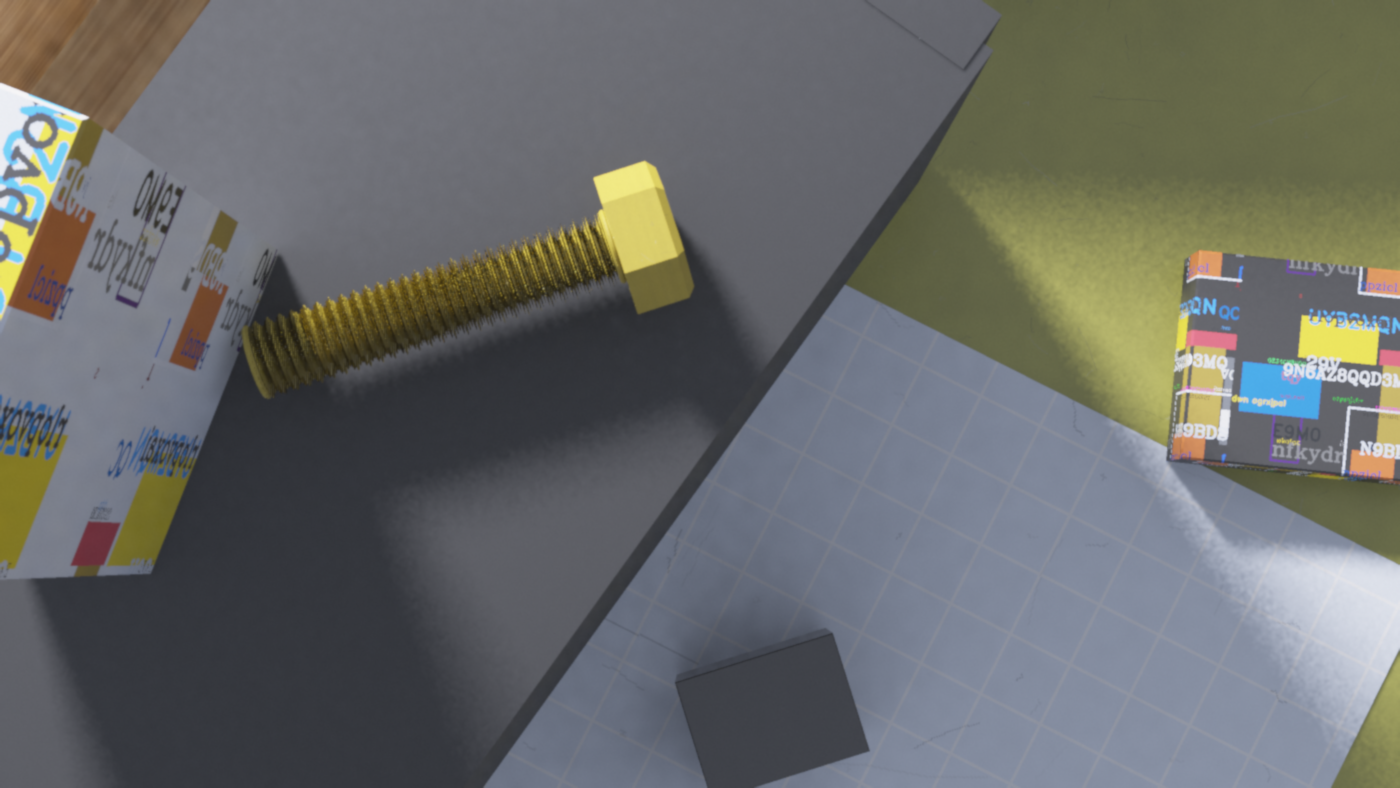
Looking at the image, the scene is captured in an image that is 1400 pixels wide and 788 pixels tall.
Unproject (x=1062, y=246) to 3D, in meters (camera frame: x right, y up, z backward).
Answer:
(0.127, 0.052, -0.894)

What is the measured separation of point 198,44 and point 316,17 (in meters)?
0.031

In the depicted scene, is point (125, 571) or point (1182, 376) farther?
point (1182, 376)

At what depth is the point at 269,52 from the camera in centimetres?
65.8

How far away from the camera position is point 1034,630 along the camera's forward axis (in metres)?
0.885

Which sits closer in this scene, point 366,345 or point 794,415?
point 366,345

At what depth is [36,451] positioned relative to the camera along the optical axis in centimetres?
50.2

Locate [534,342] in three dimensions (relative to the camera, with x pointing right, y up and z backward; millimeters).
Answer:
(-42, 13, -654)

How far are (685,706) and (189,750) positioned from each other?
0.725ft

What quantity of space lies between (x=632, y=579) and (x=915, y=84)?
27.4cm

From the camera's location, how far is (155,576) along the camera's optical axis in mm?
650

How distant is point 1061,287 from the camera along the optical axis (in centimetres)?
89.3

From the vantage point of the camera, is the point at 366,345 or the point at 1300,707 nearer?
the point at 366,345

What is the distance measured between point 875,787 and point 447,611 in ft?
0.903

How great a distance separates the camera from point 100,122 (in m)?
0.766

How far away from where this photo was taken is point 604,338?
25.73 inches

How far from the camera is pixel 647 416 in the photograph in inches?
25.68
